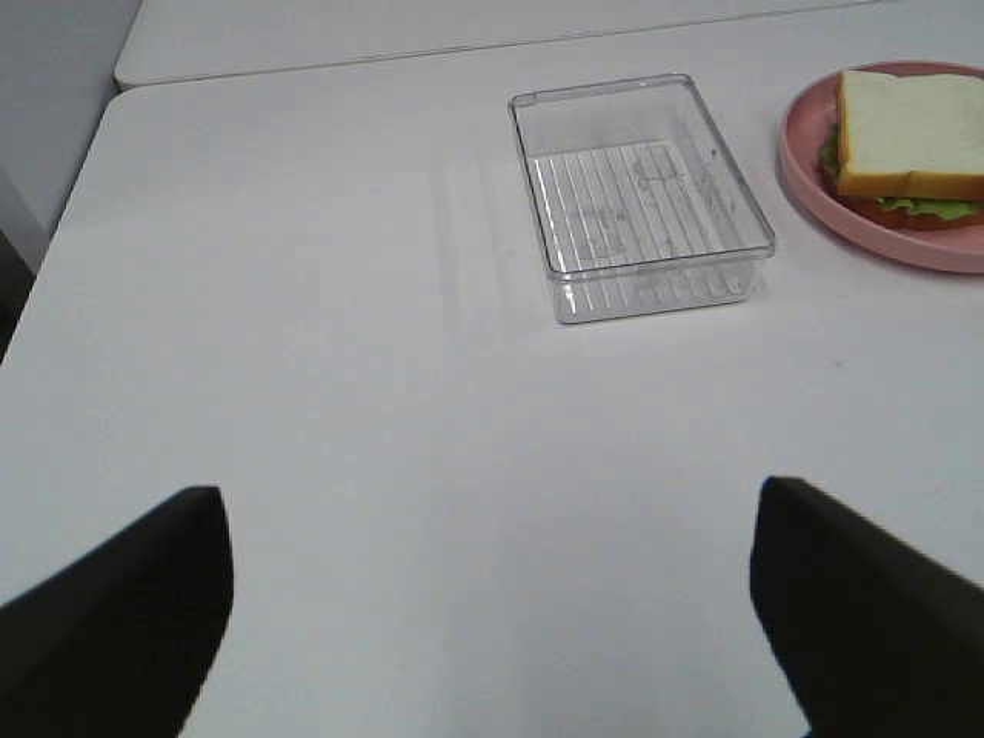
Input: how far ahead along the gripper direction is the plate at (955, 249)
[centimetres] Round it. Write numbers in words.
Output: Thirty-four centimetres
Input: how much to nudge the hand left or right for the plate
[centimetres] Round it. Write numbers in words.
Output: Twenty-eight centimetres to the right
